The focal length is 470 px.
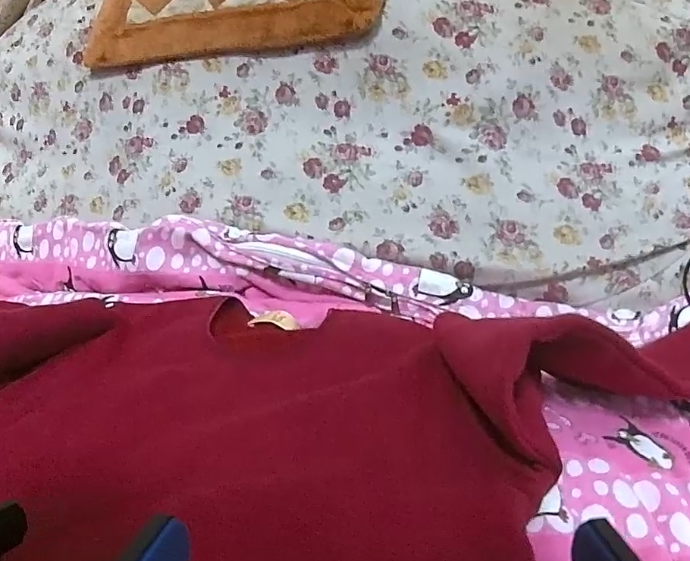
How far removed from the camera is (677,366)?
11.07 inches

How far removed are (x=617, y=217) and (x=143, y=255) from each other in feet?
1.53

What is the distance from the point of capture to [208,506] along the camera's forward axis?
18.9cm

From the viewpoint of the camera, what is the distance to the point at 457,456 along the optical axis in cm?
22.1

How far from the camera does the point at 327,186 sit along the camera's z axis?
0.46 meters

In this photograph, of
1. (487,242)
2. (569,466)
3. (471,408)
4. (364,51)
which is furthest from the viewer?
(364,51)

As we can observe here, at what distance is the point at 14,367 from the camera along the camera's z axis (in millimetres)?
277

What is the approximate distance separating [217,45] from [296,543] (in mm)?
525

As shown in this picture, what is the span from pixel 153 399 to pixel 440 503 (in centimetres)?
18.6

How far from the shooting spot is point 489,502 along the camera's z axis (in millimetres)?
184

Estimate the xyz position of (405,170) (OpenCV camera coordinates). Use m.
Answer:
(0.058, -0.111, 0.456)

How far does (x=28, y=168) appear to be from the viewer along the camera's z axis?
1.870ft

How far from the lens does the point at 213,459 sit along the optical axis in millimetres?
219

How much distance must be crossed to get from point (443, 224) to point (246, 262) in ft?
0.61

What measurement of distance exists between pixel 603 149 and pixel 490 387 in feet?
1.20

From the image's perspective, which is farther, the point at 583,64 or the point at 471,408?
the point at 583,64

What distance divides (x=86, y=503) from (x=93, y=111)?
1.780 feet

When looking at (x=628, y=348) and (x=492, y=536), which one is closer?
(x=492, y=536)

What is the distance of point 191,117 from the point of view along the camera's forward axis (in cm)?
51.1

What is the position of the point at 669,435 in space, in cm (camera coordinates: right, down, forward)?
(23.4, 9.9, 26.0)

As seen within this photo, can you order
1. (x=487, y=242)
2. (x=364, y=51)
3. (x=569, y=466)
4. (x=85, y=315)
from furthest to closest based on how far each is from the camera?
1. (x=364, y=51)
2. (x=487, y=242)
3. (x=85, y=315)
4. (x=569, y=466)

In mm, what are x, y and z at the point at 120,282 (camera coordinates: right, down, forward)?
(-234, -8, 449)

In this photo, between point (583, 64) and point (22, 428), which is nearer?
point (22, 428)
